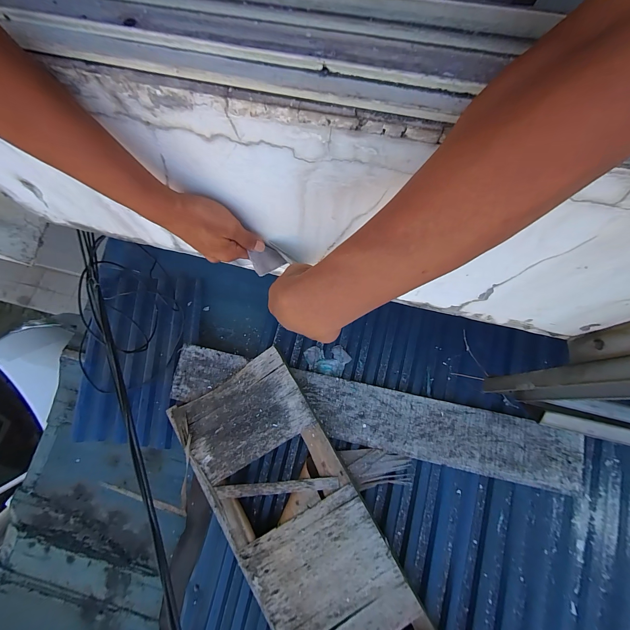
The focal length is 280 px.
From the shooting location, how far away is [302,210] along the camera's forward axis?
326mm

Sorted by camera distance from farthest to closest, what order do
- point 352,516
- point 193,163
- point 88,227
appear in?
point 352,516, point 88,227, point 193,163

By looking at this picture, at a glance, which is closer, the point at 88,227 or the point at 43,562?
the point at 88,227

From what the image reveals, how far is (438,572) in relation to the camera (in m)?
0.894

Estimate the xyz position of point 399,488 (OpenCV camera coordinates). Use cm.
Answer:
(27.5, 56.9, 93.2)

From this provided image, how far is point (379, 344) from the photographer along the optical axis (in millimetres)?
1018

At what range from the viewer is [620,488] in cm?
90.2

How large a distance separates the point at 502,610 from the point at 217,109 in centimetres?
140.8

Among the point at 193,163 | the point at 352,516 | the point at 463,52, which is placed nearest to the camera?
the point at 463,52

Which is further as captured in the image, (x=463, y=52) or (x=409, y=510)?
(x=409, y=510)

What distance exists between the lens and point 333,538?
85.2cm

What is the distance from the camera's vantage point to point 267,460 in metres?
0.974

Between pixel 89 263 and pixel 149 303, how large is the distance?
0.936 ft

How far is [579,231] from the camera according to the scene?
0.255 meters

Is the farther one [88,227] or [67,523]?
[67,523]

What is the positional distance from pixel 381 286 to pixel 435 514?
1031 millimetres

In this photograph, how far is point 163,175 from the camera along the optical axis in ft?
1.083

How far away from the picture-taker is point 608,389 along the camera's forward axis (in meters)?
0.481

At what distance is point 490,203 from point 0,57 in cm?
33.4

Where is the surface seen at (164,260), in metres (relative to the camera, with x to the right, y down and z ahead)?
(-0.561, -0.204, 1.062)

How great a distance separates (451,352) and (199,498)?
3.267 feet

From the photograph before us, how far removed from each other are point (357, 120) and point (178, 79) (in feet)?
0.471

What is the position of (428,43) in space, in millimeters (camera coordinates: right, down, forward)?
(84, -203, 212)
